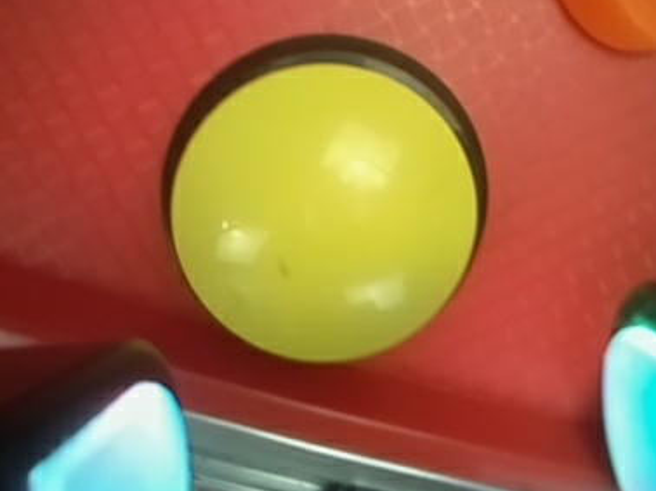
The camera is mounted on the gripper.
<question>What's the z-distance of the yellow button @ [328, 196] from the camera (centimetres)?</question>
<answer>About 12.6 cm.</answer>
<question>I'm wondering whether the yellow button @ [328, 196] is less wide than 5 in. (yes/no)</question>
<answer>yes</answer>
